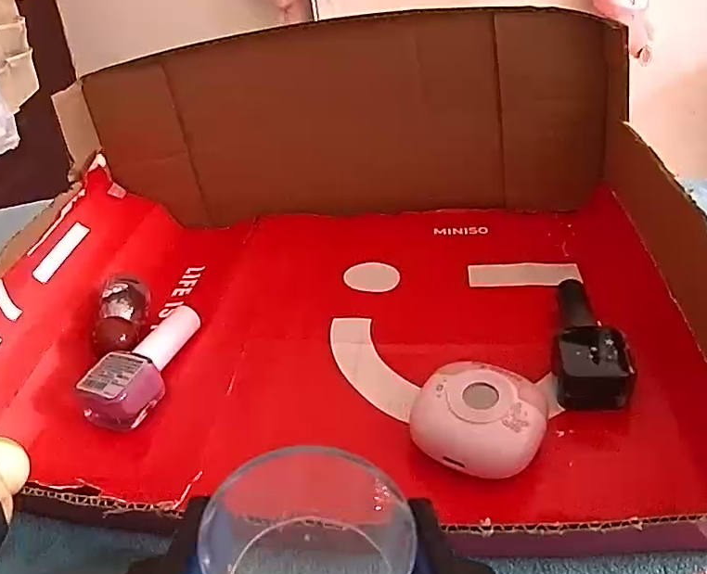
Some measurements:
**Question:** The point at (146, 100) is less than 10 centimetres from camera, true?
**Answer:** no

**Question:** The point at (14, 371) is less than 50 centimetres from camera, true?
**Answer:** yes

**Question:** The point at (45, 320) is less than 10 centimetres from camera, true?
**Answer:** no

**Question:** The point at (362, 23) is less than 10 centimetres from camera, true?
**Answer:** no

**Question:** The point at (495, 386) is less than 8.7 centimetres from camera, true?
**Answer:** no

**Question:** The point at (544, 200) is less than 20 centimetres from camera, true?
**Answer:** no

